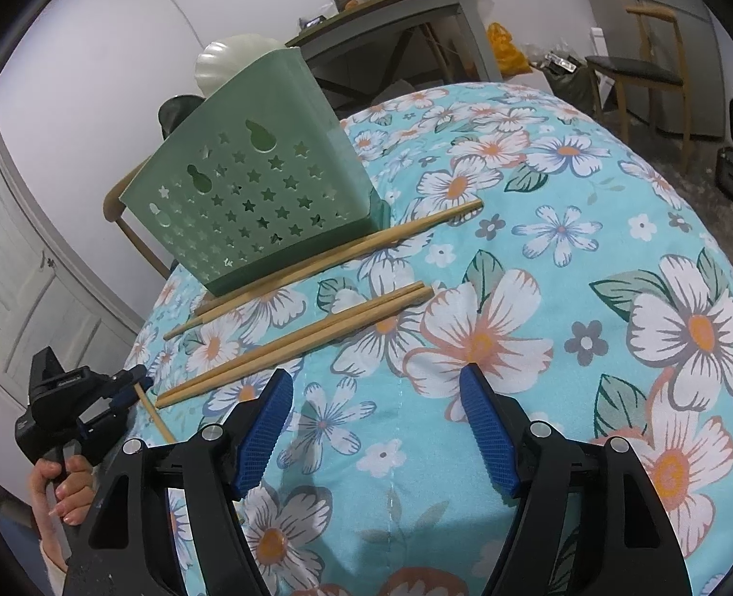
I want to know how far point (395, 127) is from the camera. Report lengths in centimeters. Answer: Roughly 32.7 centimeters.
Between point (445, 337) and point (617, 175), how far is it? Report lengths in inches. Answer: It's about 6.0 inches.
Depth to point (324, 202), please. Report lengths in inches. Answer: I'd say 7.0 inches.
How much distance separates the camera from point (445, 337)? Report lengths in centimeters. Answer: 12.5 centimeters or so.
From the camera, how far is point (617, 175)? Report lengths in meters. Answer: 0.121 meters.
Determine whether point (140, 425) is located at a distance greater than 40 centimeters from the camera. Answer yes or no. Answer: no
